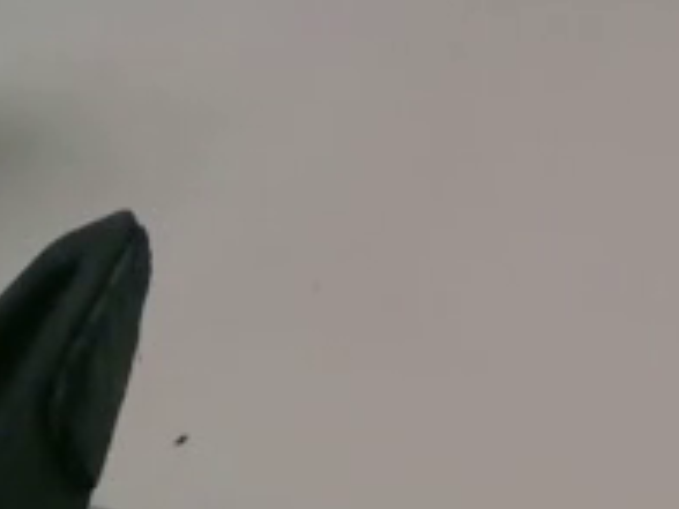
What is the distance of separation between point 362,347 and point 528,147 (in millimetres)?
130

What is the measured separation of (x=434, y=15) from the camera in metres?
0.577

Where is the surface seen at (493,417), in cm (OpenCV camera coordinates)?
(5.2, 5.4, 36.8)

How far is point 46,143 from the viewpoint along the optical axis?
540mm

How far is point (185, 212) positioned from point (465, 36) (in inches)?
6.73

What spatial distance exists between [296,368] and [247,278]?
0.054 meters

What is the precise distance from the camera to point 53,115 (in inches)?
21.99

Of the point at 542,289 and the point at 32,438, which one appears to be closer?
the point at 32,438

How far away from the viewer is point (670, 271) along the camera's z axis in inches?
15.95

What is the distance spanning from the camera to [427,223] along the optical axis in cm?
44.9

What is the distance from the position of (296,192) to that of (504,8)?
6.63 inches

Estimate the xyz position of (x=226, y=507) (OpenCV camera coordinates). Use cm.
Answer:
(-3.3, 7.9, 35.9)

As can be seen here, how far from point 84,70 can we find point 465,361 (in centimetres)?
29.0

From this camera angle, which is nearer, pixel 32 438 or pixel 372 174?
pixel 32 438

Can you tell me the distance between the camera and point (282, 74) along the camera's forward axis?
0.555 meters

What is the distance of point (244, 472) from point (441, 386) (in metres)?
0.071

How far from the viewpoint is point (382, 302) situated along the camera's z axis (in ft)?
1.371

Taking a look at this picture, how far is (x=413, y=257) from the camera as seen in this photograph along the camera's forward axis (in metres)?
0.435

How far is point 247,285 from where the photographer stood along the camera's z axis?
43.9 centimetres

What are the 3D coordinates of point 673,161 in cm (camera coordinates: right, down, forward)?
(14.0, -3.9, 45.6)
